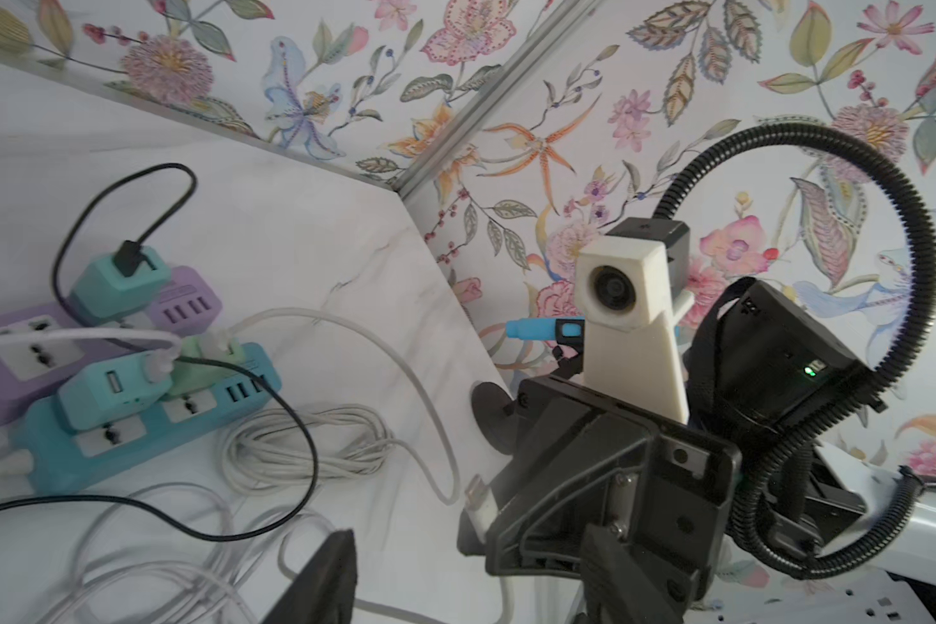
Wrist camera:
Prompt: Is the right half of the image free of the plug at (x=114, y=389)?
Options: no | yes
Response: yes

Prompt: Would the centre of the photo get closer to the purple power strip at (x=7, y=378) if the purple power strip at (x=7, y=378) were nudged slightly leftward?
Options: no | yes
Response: no

